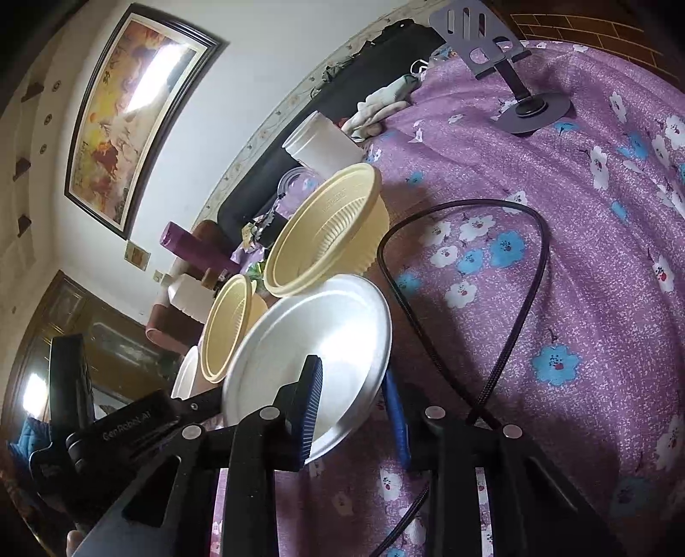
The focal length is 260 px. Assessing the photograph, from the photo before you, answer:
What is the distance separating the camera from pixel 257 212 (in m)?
1.510

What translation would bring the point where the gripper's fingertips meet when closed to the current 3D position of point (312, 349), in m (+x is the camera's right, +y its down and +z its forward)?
(-0.029, 0.004, 0.062)

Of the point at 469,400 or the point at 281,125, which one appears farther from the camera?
the point at 281,125

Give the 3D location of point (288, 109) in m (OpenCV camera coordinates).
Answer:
(-0.362, -1.102, 1.266)

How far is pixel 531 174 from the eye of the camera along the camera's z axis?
12.7cm

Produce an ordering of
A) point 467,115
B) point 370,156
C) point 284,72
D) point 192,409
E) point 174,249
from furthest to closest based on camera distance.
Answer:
point 284,72 > point 174,249 > point 370,156 > point 467,115 > point 192,409

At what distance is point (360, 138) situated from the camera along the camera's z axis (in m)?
0.415

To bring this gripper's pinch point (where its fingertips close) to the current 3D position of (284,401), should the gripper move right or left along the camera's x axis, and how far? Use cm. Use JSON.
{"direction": "left", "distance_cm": 2.5}

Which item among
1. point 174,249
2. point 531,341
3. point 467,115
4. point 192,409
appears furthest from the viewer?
point 174,249

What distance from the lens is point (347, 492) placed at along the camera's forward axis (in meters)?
0.132

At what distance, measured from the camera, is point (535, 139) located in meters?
0.139

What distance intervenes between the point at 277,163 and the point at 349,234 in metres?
1.397

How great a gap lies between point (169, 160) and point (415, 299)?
2031 mm

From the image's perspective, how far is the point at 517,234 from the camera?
13.7cm

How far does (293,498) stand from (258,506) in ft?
0.533

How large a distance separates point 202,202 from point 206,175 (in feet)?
0.772

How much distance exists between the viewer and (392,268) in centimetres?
20.7

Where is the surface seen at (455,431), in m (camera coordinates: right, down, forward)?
(0.032, 0.041, 0.067)

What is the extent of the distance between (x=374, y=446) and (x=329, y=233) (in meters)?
0.218

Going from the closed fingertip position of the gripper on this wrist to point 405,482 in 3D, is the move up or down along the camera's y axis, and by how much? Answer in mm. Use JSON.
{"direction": "down", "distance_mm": 65}

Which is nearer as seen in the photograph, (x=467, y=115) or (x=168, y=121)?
(x=467, y=115)

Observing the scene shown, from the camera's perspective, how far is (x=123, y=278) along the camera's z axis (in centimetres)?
216.1

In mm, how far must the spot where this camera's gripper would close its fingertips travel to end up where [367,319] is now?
34

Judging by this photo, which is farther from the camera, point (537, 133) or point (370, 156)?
point (370, 156)

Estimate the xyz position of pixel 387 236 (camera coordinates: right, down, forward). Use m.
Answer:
(0.033, -0.050, 0.226)

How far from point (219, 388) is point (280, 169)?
1.423 metres

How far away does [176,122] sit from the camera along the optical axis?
118.5 centimetres
